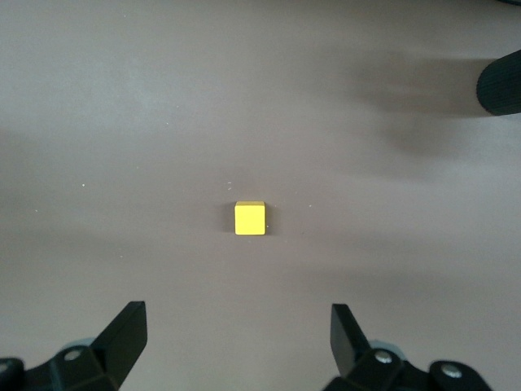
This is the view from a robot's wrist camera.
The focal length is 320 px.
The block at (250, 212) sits 36 centimeters from the gripper's fingertips.
